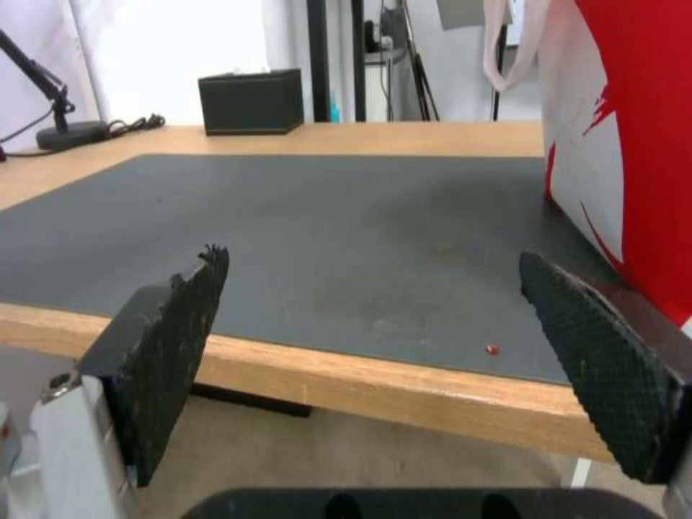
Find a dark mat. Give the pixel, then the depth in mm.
[346, 231], 391mm

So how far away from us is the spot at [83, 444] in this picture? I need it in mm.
About 67mm.

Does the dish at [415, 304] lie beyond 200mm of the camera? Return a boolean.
This photo doesn't show any dish.

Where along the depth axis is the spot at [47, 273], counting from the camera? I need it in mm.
About 364mm.

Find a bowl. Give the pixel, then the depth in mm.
I'd need a view that shows the bowl, and this one doesn't.

